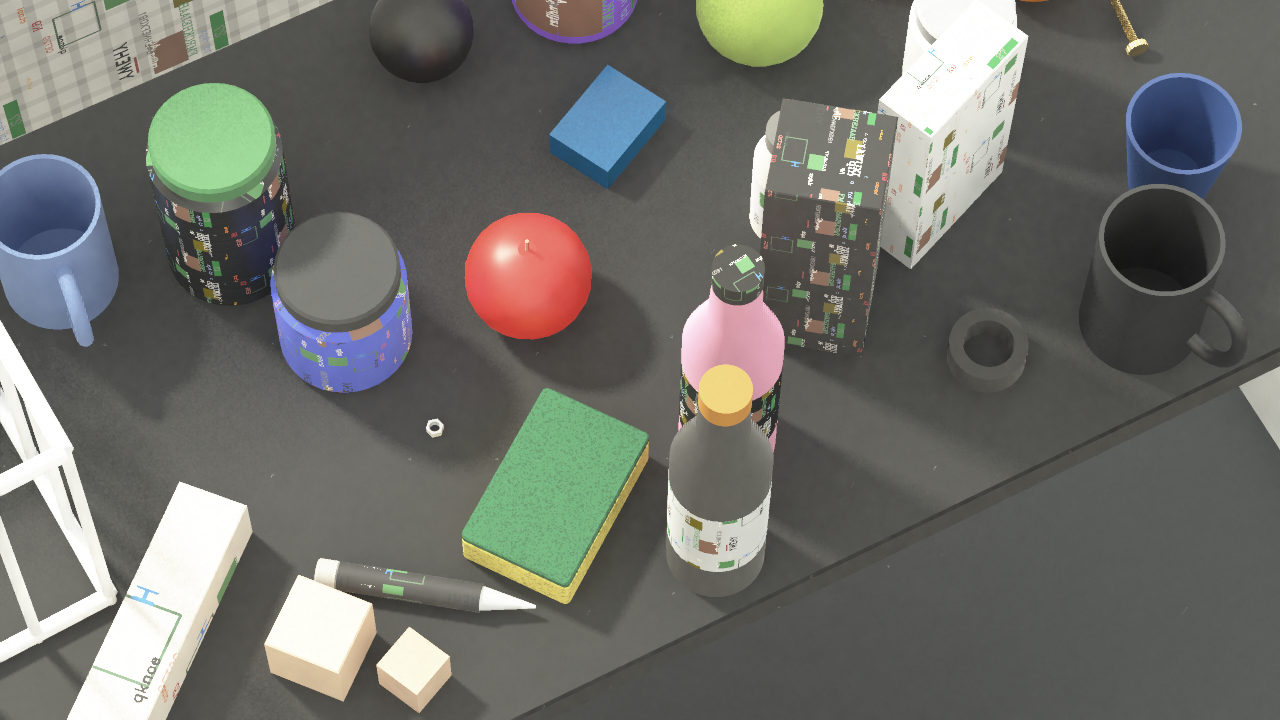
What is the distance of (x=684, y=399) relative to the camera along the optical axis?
227.0 cm

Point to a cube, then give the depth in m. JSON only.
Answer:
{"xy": [320, 638], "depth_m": 2.240}

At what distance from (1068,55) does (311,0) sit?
0.694m

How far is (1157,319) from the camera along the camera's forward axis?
230.1 cm

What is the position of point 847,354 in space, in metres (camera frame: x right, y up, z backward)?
(0.129, 0.003, -2.375)

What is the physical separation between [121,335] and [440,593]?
0.891 ft

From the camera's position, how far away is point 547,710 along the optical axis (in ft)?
7.485

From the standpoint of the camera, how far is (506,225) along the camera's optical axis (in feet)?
7.671

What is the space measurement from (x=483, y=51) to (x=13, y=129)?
540 mm

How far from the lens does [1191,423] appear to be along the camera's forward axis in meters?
3.296

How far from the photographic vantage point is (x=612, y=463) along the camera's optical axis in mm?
2306

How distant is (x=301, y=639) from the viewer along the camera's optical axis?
7.347 feet

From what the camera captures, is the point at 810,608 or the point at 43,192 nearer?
the point at 43,192

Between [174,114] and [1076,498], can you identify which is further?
[1076,498]

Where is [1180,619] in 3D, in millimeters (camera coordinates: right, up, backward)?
(455, -219, -3217)

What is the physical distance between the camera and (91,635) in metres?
2.291

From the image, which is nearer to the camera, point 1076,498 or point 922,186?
point 922,186

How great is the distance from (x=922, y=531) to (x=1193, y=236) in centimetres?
24.5
